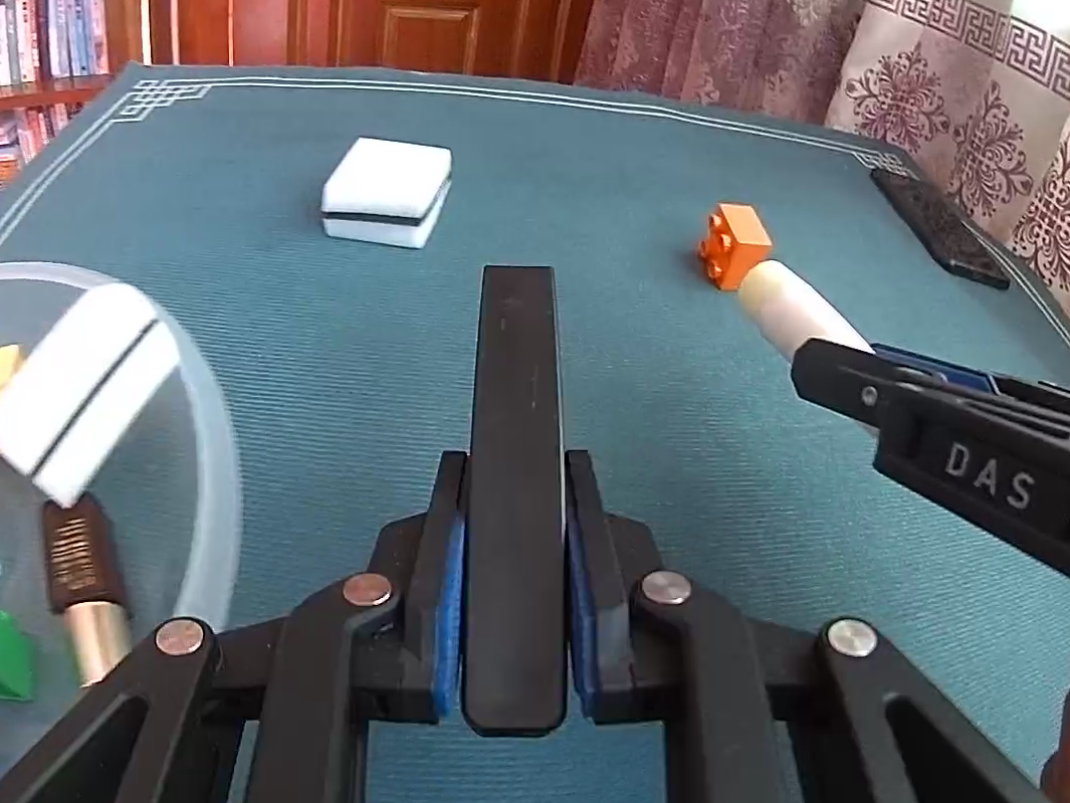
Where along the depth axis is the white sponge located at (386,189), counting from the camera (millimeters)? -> 270 millimeters
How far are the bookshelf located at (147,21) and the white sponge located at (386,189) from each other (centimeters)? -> 96.0 centimeters
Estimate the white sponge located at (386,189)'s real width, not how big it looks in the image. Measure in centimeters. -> 5.5 centimeters
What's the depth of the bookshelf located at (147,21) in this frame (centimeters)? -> 86.8 centimeters
